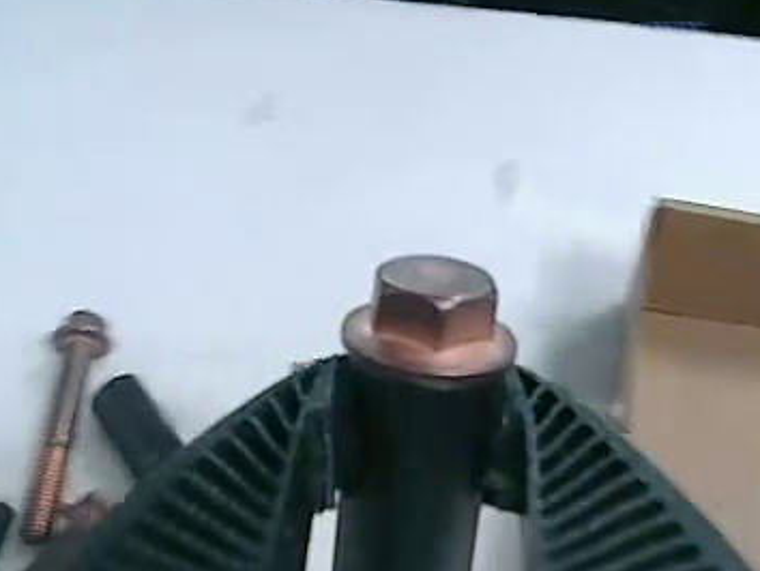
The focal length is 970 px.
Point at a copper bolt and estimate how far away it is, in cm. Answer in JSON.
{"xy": [82, 340], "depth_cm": 31.5}
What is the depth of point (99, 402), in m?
0.299
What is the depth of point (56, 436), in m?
0.295
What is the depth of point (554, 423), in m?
0.116
